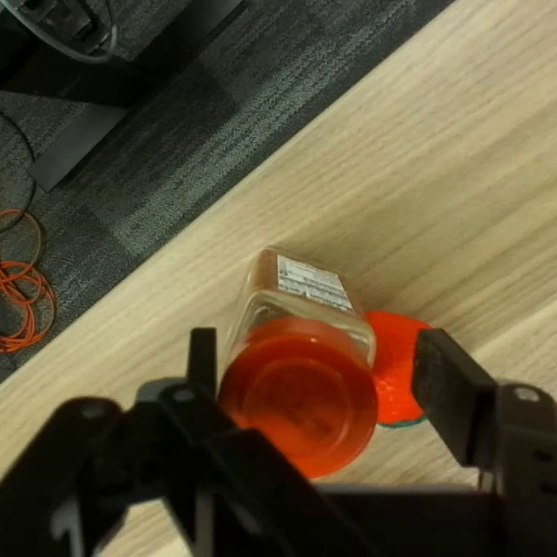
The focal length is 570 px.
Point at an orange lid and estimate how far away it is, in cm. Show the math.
Pixel: (295, 391)
Edges: (243, 342), (369, 437)
Span in pixels = √((369 - 243)² + (437 - 342)²) = 158 px
Physical span ≈ 4.3 cm
Depth = focal length · physical span / span in pixels = 570 · 4.3 / 158 = 15.5 cm
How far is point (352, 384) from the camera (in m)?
0.154
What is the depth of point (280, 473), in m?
0.091
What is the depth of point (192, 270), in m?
0.258
